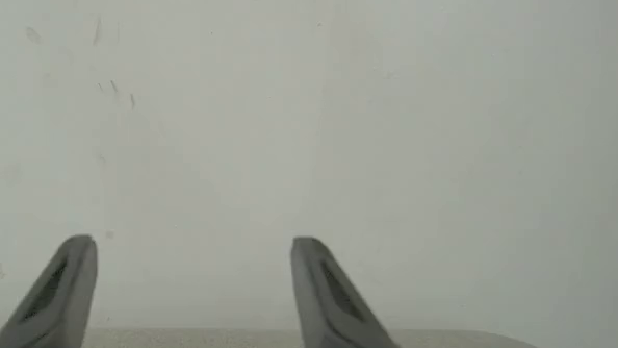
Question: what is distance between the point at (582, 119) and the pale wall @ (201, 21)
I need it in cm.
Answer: 42.8

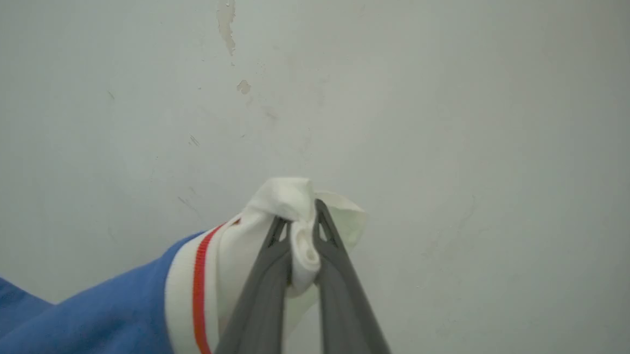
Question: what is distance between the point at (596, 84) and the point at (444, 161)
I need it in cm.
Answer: 19.3

